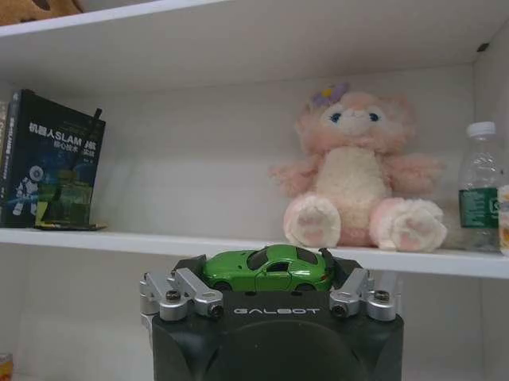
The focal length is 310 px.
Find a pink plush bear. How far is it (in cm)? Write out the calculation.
Position in the image: (354, 134)
Edge pixels: (294, 164), (441, 170)
Span in pixels = sqrt((441 - 294)**2 + (170 - 164)**2) = 147 px
Physical span ~ 20.7 cm
Depth = focal length * physical span / span in pixels = 310 * 20.7 / 147 = 43.7 cm
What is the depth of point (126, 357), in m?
0.654
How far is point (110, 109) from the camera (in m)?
0.740
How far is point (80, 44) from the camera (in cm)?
52.8
